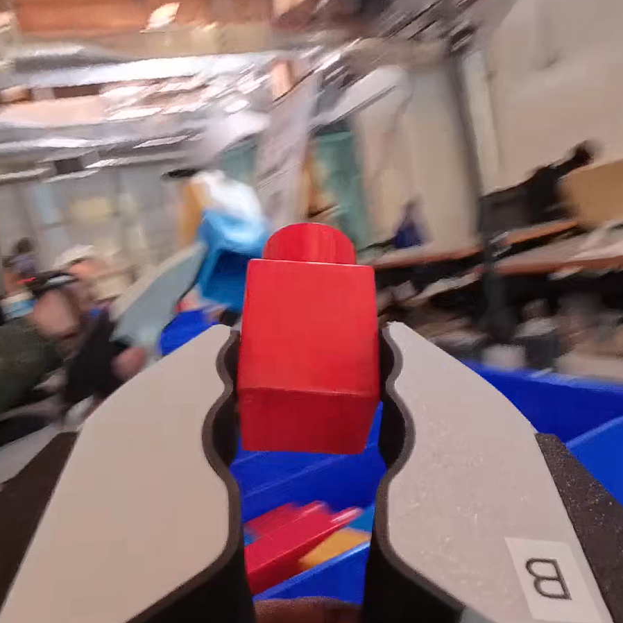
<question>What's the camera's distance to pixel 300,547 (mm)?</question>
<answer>Roughly 343 mm.</answer>
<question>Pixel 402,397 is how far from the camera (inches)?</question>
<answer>I'd estimate 3.9 in.</answer>
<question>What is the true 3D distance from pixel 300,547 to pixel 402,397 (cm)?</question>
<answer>The distance is about 28.0 cm.</answer>
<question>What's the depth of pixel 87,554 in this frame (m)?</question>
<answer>0.069 m.</answer>
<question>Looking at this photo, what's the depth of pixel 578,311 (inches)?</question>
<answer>It's roughly 108.5 in from the lens.</answer>
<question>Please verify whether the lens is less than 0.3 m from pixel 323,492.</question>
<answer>no</answer>
